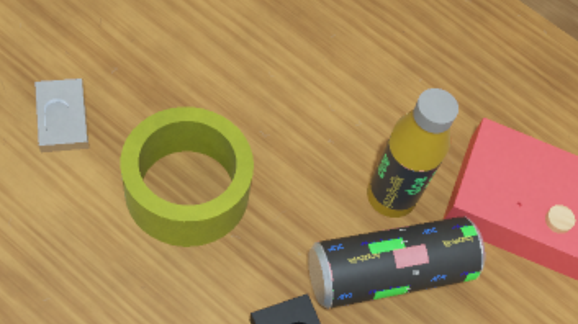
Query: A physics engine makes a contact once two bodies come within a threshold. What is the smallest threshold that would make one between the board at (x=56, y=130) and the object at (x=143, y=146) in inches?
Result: ~1.5 in
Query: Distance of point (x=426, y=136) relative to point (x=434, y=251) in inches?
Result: ~3.7 in
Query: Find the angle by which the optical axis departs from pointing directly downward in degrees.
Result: ~31°
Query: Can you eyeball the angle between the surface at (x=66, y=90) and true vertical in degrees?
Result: ~89°
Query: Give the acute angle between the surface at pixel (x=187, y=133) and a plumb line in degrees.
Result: ~0°
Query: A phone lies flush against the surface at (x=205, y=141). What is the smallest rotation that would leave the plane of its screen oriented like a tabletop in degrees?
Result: ~90°
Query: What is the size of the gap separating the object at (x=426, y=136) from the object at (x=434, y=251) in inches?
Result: ~0.9 in
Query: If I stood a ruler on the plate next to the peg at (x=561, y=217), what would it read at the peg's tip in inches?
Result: ~0.3 in
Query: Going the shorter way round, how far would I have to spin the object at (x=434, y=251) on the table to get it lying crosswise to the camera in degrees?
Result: ~14°
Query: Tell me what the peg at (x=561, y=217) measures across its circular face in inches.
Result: ~0.9 in
